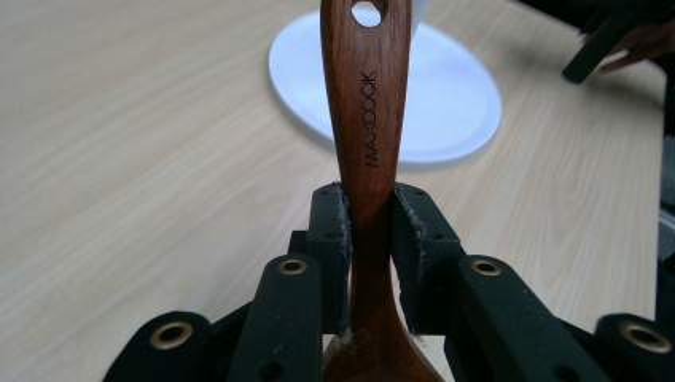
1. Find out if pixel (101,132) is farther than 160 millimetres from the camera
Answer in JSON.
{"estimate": true}
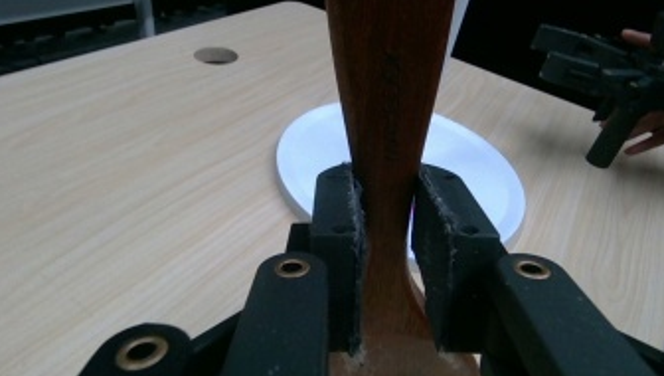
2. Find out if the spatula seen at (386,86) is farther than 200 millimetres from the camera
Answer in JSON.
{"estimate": false}
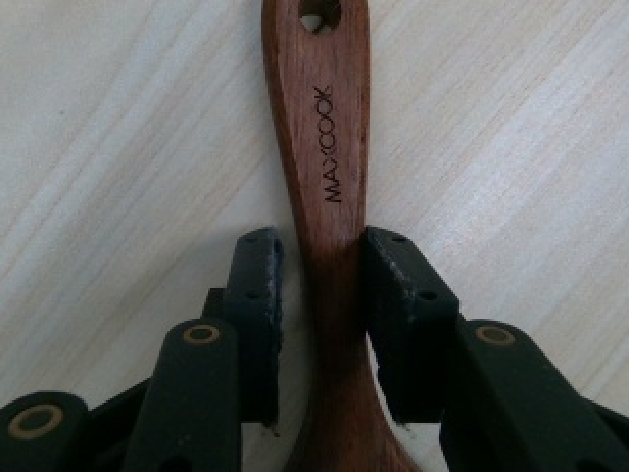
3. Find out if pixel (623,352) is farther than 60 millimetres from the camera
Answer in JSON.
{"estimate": true}
